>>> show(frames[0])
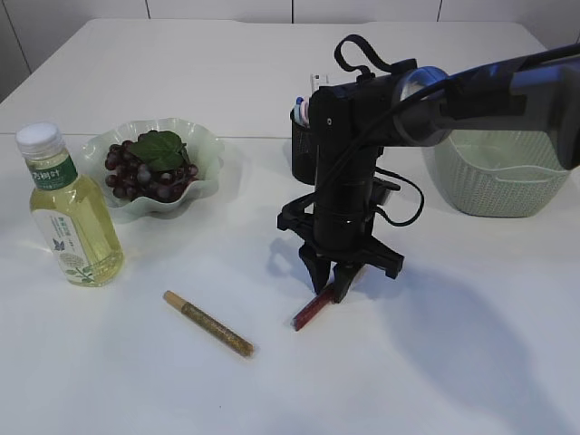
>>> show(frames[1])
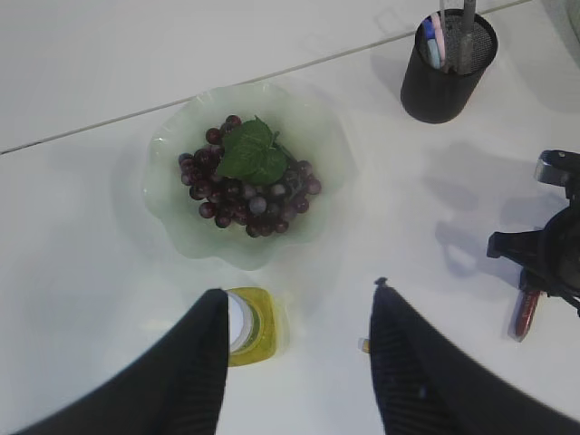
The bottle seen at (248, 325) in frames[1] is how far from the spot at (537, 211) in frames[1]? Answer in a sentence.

As the crow flies, the spot at (537, 211) in frames[1] to the bottle seen at (248, 325) in frames[1] is 0.377 metres.

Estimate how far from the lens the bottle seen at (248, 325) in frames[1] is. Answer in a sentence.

The estimated depth of the bottle seen at (248, 325) in frames[1] from the camera is 0.299 metres.

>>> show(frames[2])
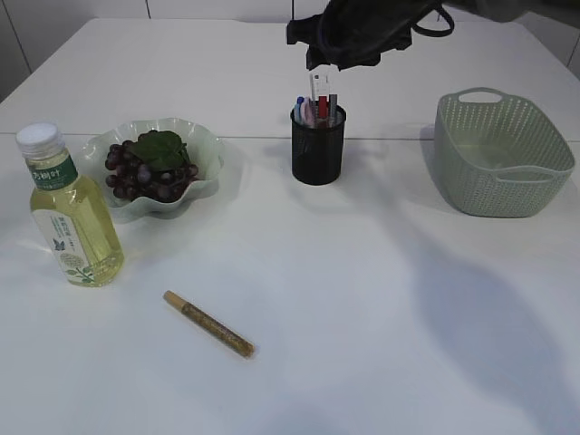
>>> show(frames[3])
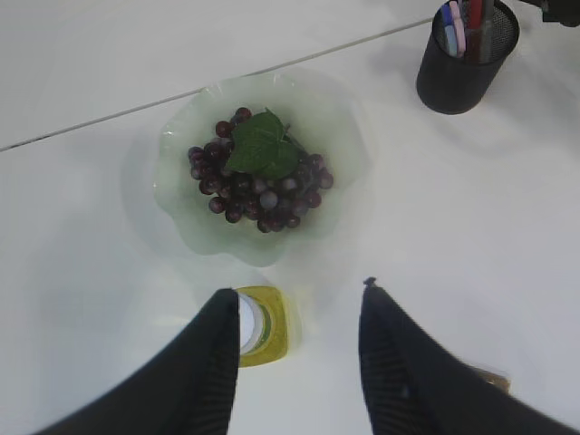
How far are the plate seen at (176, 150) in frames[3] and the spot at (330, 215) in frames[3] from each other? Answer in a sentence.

Taking depth into account, the plate seen at (176, 150) in frames[3] and the spot at (330, 215) in frames[3] are 0.190 metres apart.

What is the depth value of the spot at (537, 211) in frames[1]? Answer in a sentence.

The z-distance from the camera to the spot at (537, 211) in frames[1] is 0.506 metres.

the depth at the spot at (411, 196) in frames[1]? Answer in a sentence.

The spot at (411, 196) in frames[1] sits 0.524 metres from the camera.

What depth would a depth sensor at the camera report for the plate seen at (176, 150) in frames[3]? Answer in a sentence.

The camera is separated from the plate seen at (176, 150) in frames[3] by 0.512 metres.

